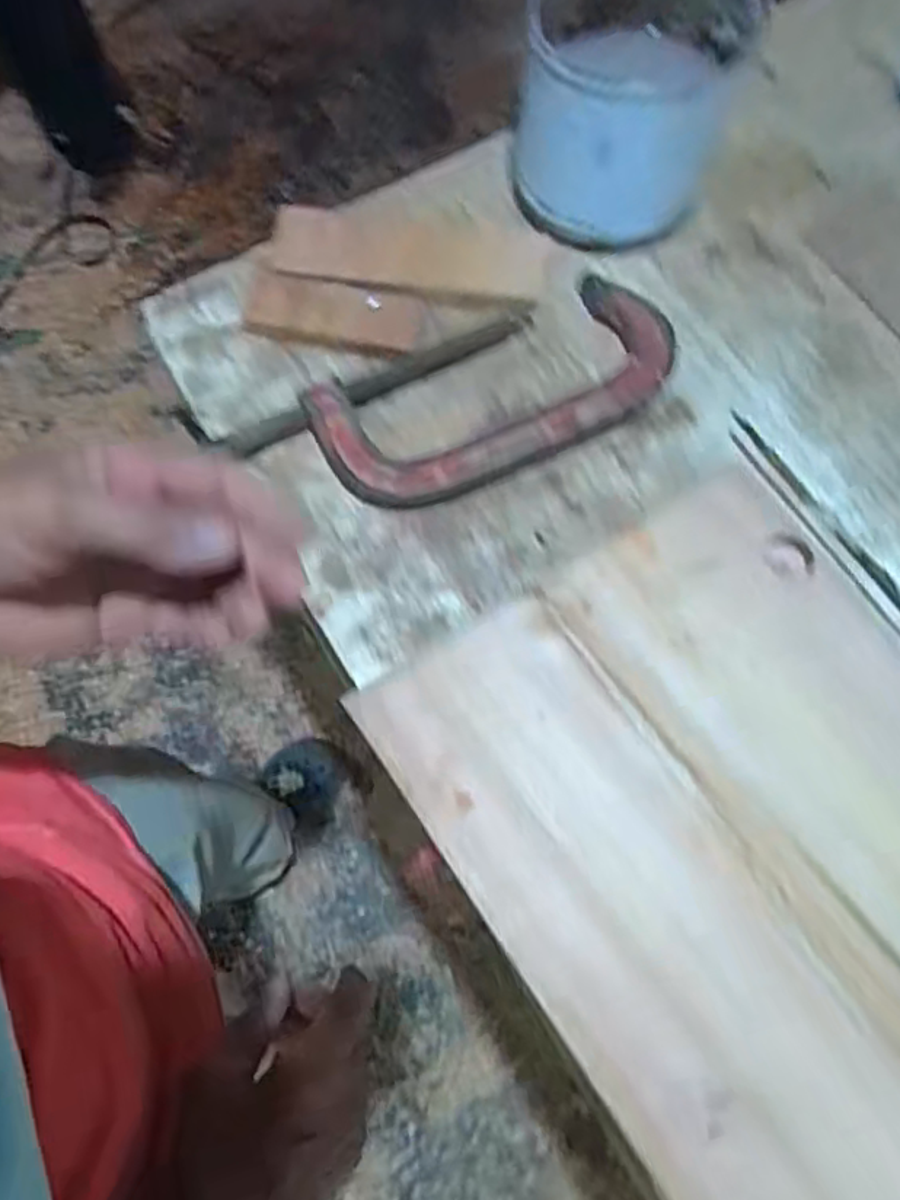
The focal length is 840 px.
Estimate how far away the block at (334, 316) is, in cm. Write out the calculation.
Endpoints: (247, 296), (423, 338)
Physical size ≈ 14.6 cm
Apparent size = √((423 - 247)² + (338 - 296)²) = 181 px
Distance from the camera = focal length × physical size / apparent size = 840 × 14.6 / 181 = 67.8 cm
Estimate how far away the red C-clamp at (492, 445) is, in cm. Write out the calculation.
Endpoints: (241, 456), (640, 295)
Physical size ≈ 33.1 cm
Apparent size = √((640 - 241)² + (456 - 295)²) = 430 px
Distance from the camera = focal length × physical size / apparent size = 840 × 33.1 / 430 = 64.7 cm
